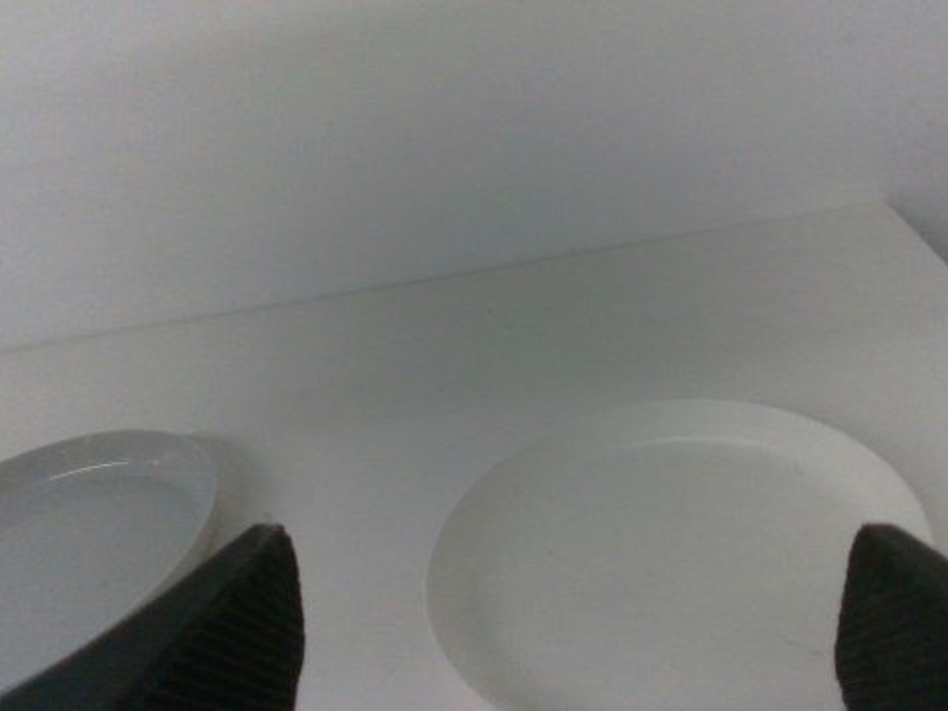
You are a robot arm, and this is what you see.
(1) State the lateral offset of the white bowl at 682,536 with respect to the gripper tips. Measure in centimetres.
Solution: 5.8 centimetres to the right.
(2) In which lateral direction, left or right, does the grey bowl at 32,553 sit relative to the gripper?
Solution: Left.
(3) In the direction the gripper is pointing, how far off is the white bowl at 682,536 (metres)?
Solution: 0.213 metres.
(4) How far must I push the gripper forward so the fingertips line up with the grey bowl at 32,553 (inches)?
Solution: 10.7 inches.
